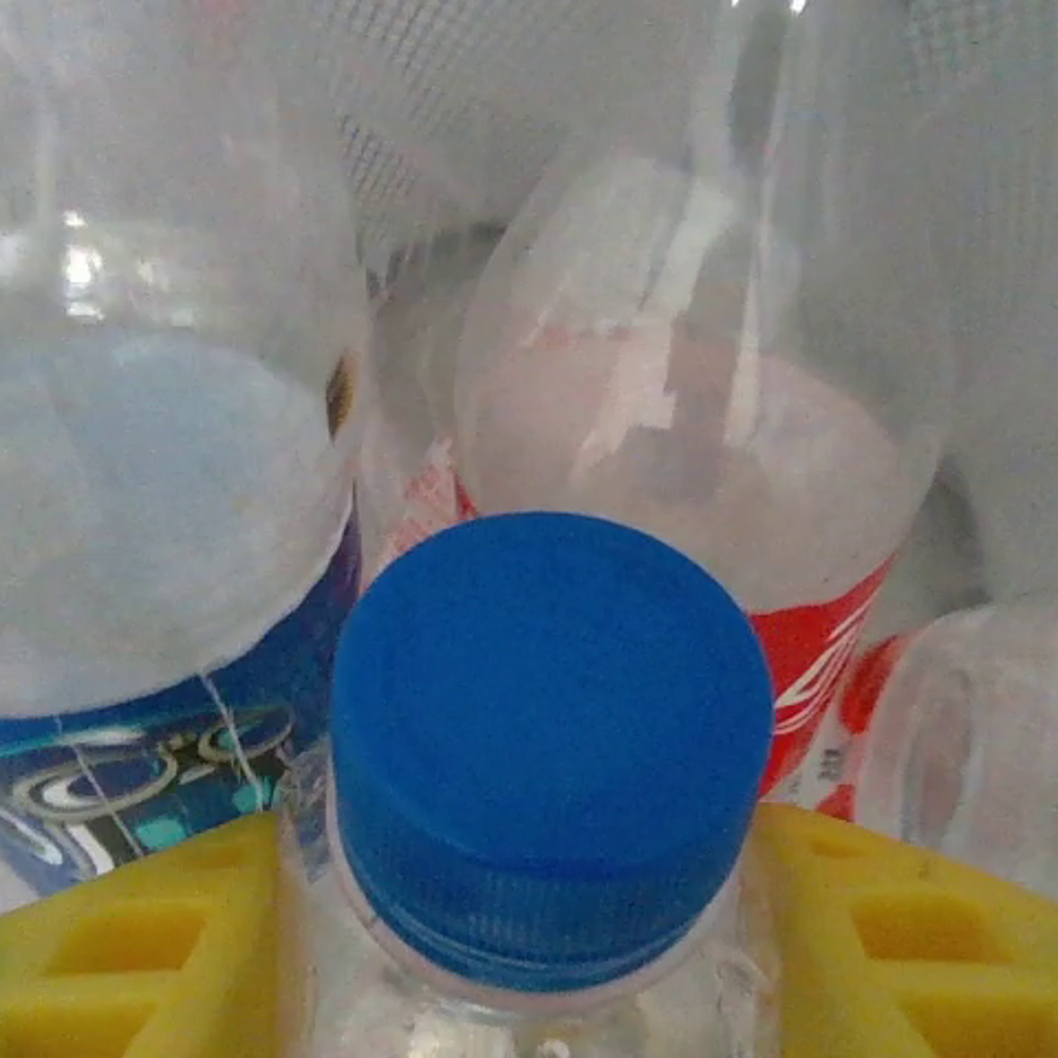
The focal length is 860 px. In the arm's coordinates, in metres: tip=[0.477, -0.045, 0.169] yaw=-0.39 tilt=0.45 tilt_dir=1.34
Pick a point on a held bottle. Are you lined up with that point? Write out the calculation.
Held bottle: pixel (552, 739)
Going straight down, the gripper lands at: (524, 855)
Gap right in the image ~ 0.006 m
Gap up in the image ~ 0.021 m
Image right, in the arm's axes = (cos(yaw), sin(yaw)) = (cos(-0.39), sin(-0.39)) = (0.925, -0.380)
Image up, in the arm's axes = (-sin(yaw), cos(yaw)) = (0.380, 0.925)
Move = gap right * image right + gap up * image up = 0.006 * (0.925, -0.380) + 0.021 * (0.380, 0.925) = (0.014, 0.017) m
Target = tip + move = (0.477, -0.045) + (0.014, 0.017) = (0.491, -0.028) m
Distance to move = sqrt(0.014**2 + 0.017**2) = 0.022 m
Lined up (within 0.02 m)? 0.022 >= 0.02, so no
